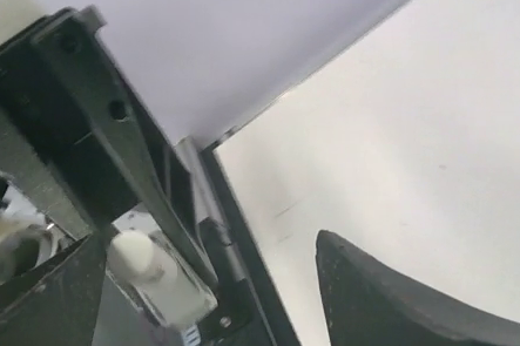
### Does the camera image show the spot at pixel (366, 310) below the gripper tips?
yes

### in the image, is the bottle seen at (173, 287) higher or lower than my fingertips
lower

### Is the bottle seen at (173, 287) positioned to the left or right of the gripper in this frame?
left

